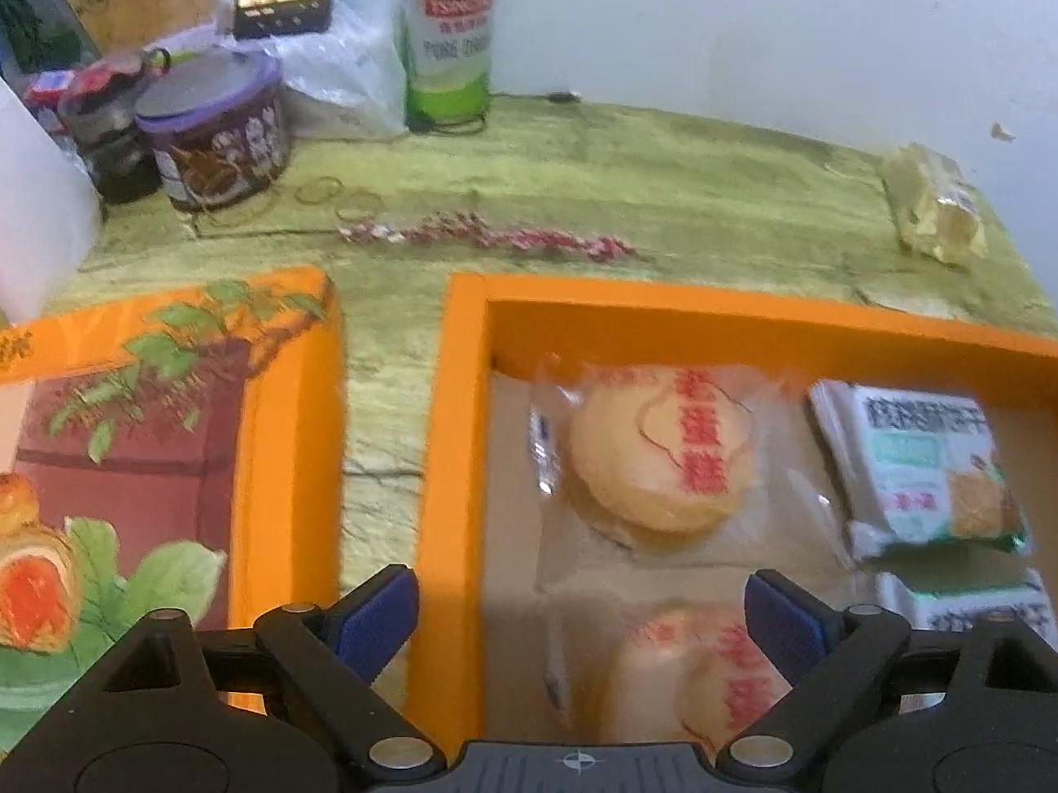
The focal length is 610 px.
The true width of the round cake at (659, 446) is 6.8 centimetres.
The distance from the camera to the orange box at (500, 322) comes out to 24.9 centimetres.
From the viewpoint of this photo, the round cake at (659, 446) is 21.7 centimetres away.
